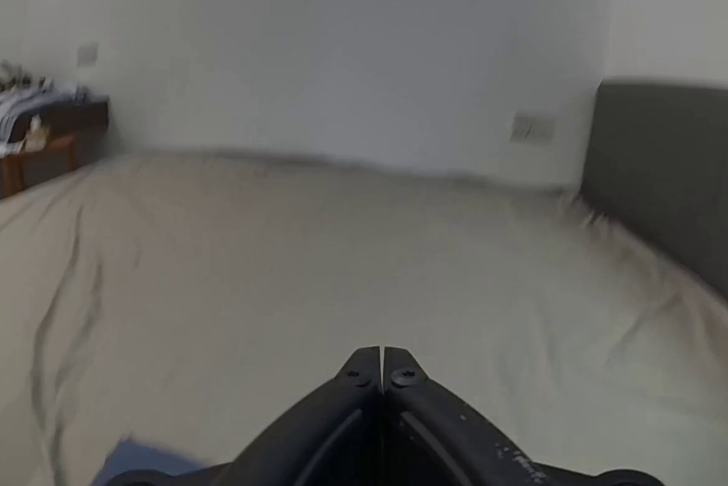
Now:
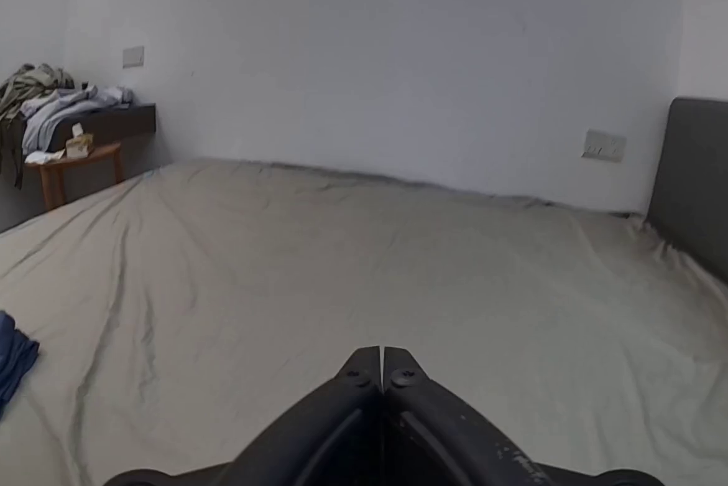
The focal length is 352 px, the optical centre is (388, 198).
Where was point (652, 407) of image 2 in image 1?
[556, 352]
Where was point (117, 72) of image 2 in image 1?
[72, 69]
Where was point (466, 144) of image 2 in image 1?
[399, 128]
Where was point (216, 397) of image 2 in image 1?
[150, 337]
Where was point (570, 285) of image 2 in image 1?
[486, 249]
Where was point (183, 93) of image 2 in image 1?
[134, 87]
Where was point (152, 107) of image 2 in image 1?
[105, 102]
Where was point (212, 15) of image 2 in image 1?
[162, 11]
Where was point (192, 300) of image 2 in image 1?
[136, 265]
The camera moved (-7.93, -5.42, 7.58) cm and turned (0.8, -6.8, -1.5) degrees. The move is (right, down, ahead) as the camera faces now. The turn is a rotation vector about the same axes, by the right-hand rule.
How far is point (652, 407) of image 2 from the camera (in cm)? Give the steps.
Match in image 1: (556, 352)
Lens distortion: too large to triangulate
Depth by eye ≈ 36.1 cm
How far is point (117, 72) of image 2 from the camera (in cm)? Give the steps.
Match in image 1: (72, 69)
Lens distortion: too large to triangulate
Depth by eye ≈ 145.9 cm
